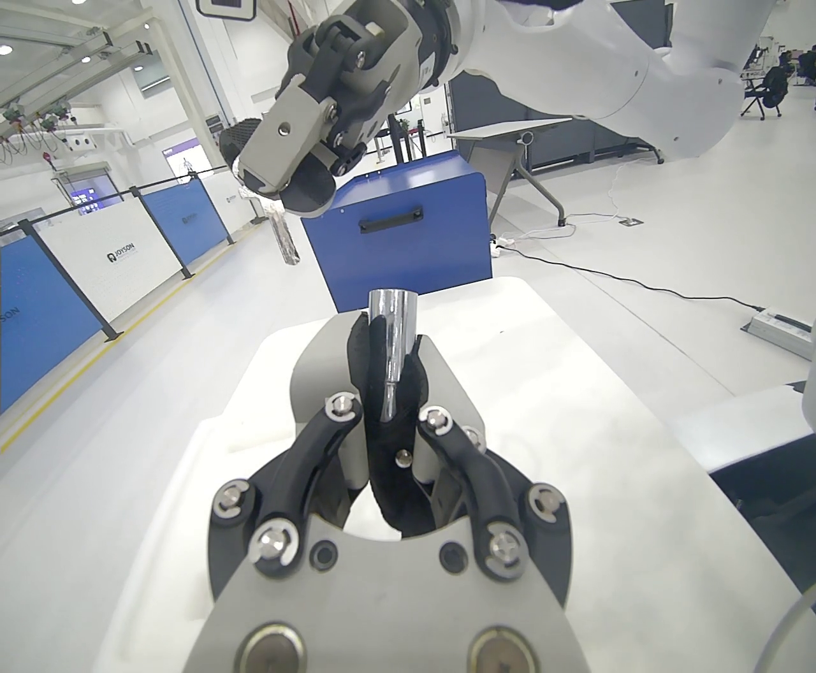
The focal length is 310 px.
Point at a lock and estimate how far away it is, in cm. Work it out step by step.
Pixel: (389, 345)
Edges: (389, 421), (393, 289)
Size in the image = sqrt((393 - 389)^2 + (421 - 289)^2) = 132 px
Real size ≈ 5.1 cm
Depth = focal length * real size / size in the image = 310 * 5.1 / 132 = 12.0 cm
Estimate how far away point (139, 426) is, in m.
1.59
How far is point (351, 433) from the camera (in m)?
0.09
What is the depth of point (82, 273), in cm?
263.7
